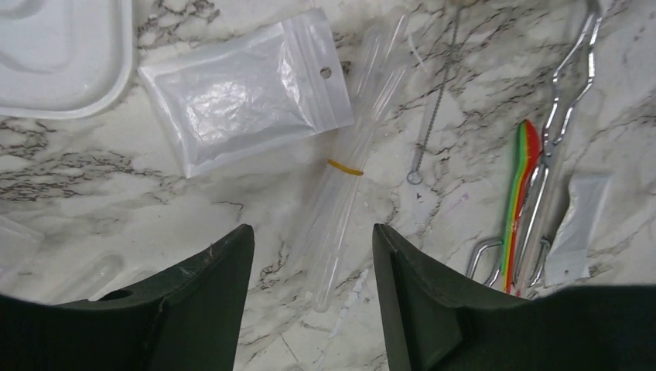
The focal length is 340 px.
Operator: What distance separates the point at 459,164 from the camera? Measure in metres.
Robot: It's roughly 0.235 m from the lens.
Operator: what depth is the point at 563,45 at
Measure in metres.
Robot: Looks like 0.232 m.
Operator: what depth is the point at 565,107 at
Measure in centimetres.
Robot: Around 24.7 cm.
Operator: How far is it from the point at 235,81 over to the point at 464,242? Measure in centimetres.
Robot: They're about 19.9 cm apart.
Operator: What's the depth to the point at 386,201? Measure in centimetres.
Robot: Roughly 22.6 cm from the viewpoint.
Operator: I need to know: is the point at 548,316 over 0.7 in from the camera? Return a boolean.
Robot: true
